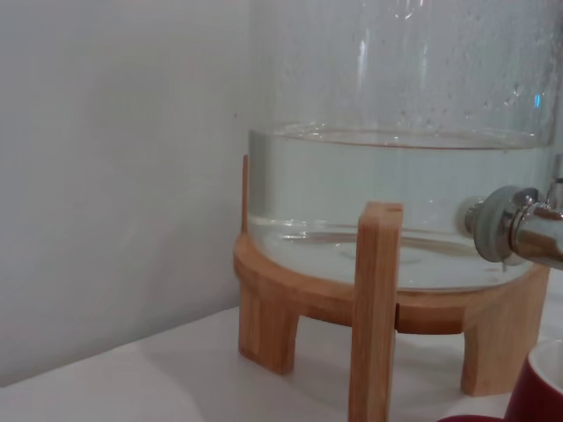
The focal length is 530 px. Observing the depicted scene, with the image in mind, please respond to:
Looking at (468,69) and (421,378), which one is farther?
(421,378)

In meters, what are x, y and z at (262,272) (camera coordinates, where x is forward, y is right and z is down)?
(0.242, -0.006, 0.027)

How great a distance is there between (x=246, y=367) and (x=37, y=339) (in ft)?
0.441

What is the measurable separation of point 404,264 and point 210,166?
20.6 cm

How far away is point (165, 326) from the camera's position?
41.2cm

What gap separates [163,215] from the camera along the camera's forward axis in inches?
15.13

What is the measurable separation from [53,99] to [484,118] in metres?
0.234

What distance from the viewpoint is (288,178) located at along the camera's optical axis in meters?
0.252

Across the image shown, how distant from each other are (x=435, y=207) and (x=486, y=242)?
1.01 inches

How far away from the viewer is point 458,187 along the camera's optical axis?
0.227m

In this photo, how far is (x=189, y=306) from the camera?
42.2 cm

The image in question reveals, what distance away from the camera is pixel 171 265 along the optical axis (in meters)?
0.399

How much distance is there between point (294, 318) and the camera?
34.2 cm

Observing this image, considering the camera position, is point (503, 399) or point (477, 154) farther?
point (503, 399)

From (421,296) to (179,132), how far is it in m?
0.221

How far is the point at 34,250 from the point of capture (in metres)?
0.330

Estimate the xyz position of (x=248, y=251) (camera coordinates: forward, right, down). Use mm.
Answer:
(265, -13, 19)

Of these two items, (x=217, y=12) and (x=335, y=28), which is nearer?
(x=335, y=28)

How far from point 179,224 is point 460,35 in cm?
24.5

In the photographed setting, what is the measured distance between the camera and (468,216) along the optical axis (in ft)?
0.753

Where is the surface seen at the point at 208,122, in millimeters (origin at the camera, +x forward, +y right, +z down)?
(390, -49, -66)
